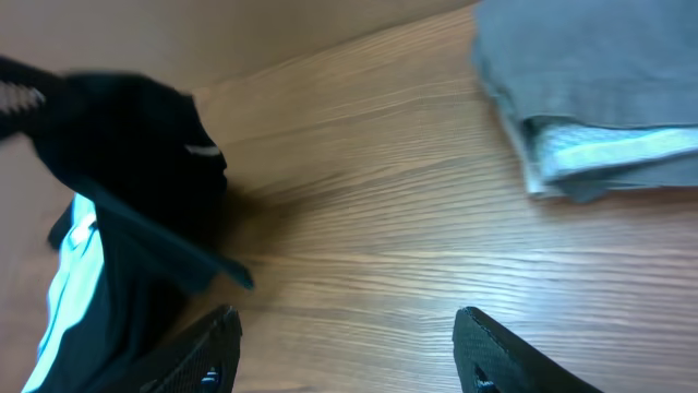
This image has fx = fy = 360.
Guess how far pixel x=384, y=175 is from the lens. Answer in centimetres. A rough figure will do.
approximately 49 cm
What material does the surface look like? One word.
Wood
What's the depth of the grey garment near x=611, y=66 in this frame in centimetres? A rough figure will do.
approximately 31 cm
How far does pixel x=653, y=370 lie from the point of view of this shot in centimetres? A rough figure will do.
approximately 30 cm
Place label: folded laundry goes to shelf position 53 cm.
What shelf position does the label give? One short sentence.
The label gives 53 cm.
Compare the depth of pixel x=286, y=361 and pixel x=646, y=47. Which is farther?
pixel x=286, y=361
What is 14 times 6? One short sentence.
14 times 6 is 84.
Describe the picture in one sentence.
A folded grey cloth and a crumpled dark cloth with a light blue part lie on a brown wooden surface, with black gripper tips at the bottom edge.
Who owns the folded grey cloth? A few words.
Can't tell from the photo.
